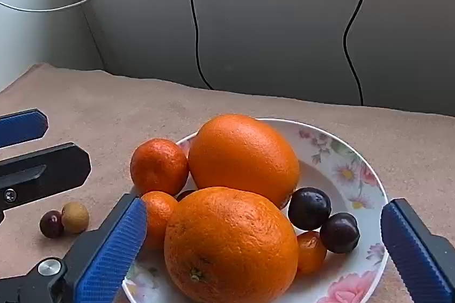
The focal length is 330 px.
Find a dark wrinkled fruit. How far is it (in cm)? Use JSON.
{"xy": [308, 204], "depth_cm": 19.4}
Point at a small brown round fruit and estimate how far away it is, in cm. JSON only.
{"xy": [76, 216], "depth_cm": 22.3}
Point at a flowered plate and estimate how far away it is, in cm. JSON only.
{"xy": [326, 298], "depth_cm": 16.2}
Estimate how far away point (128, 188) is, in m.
0.264
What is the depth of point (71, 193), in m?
0.264
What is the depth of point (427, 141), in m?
0.266
